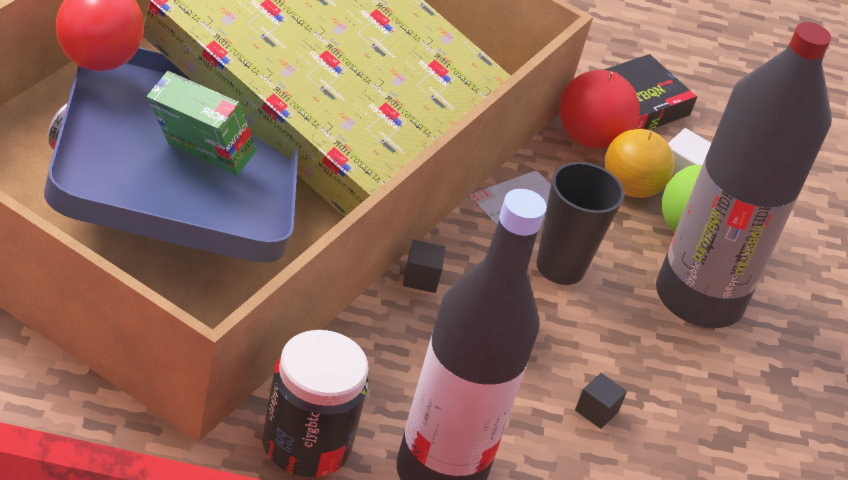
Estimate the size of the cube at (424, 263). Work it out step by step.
Actual span: about 4.2 cm
Edges: (419, 289), (429, 243)
Span in pixels = sqrt((429 - 419)^2 + (289 - 243)^2) = 47 px
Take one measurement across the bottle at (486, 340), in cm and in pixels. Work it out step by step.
Actual span: about 7.4 cm
Edges: (435, 326), (530, 353)
Span in pixels = sqrt((530 - 435)^2 + (353 - 326)^2) = 99 px
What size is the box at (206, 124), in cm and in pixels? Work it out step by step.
Actual span: about 10.4 cm
Edges: (147, 97), (255, 147)
Span in pixels = sqrt((255 - 147)^2 + (147 - 97)^2) = 119 px
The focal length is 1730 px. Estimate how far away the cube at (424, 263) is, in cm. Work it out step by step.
Depth = focal length * actual span / span in pixels = 1730 * 4.2 / 47 = 154.6 cm
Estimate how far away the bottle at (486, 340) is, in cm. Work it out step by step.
Depth = focal length * actual span / span in pixels = 1730 * 7.4 / 99 = 129.3 cm
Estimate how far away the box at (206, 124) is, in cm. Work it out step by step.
Depth = focal length * actual span / span in pixels = 1730 * 10.4 / 119 = 151.2 cm
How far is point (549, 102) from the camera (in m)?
1.741
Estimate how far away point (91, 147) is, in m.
1.517
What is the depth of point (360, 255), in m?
1.493
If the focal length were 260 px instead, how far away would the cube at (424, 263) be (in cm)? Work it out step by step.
Depth = focal length * actual span / span in pixels = 260 * 4.2 / 47 = 23.2 cm
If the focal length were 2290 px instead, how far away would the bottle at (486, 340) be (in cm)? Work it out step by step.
Depth = focal length * actual span / span in pixels = 2290 * 7.4 / 99 = 171.2 cm
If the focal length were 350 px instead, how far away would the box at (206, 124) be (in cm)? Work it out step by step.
Depth = focal length * actual span / span in pixels = 350 * 10.4 / 119 = 30.6 cm
